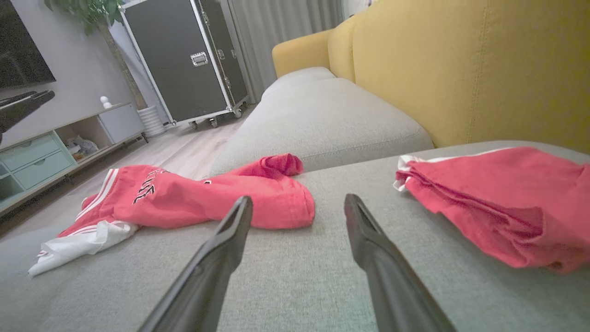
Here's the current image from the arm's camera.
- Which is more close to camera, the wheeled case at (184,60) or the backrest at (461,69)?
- I'd say the backrest.
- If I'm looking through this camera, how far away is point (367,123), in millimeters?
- 547 millimeters from the camera.
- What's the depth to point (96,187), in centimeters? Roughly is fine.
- Somewhere near 174 centimeters.
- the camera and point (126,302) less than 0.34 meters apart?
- Yes
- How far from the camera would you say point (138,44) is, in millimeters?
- About 2139 millimeters from the camera.
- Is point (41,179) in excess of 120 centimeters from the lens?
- Yes
